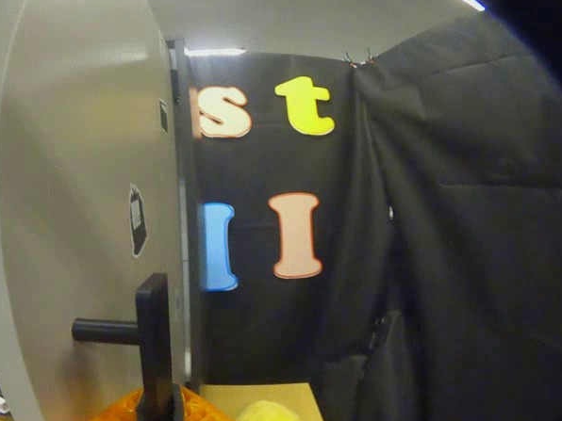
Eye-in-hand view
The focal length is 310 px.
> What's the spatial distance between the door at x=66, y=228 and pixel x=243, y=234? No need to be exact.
Roughly 0.91 meters
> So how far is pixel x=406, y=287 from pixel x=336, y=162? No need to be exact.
Roughly 0.54 meters
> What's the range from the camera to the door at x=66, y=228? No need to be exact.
Roughly 0.09 meters
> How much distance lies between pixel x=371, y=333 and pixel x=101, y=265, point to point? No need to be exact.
Roughly 1.05 meters
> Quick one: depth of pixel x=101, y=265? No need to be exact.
Roughly 0.12 meters
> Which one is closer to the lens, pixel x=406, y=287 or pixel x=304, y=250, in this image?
Pixel x=406, y=287
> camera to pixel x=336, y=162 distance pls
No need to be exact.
Roughly 1.11 meters
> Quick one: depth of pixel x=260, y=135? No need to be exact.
Roughly 1.06 meters
